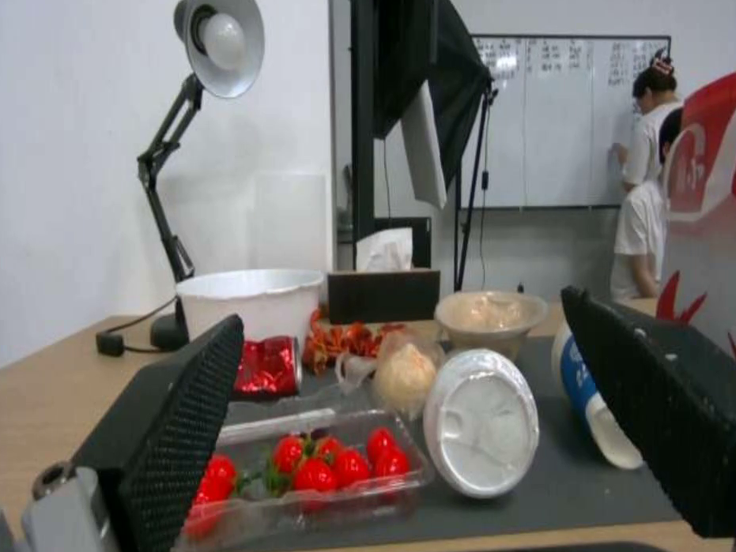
[request] Does pixel (492, 141) lie beyond 20 ft of the camera?
[reply] no
[request] Less than 0.45 ft from the camera: is that where pixel (275, 538) is?
[reply] no
[request] Which of pixel (594, 65) and pixel (123, 486) is at the greater distance from the camera?
[reply] pixel (594, 65)
[request] Estimate how far from the lens pixel (445, 24) is. Answer in feet.
[reply] 4.4 ft
[request] Checking: how far is pixel (507, 31) from my camera right now? Answer in feet.
[reply] 8.6 ft
